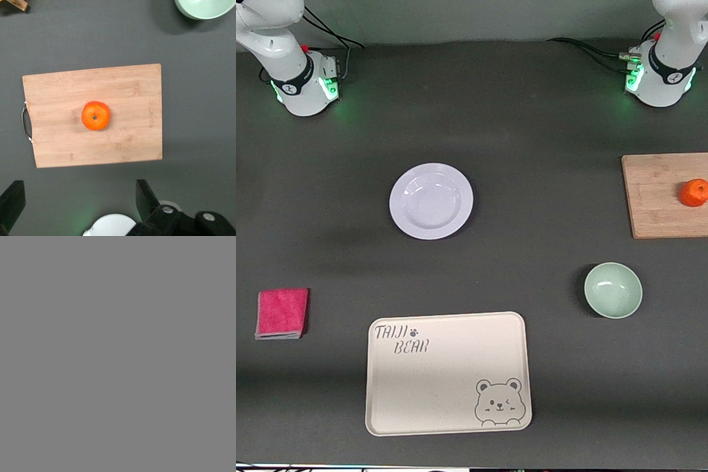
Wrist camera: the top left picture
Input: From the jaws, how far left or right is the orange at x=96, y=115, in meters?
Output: 0.017 meters to the right
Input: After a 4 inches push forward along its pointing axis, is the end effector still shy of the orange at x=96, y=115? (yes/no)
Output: Yes
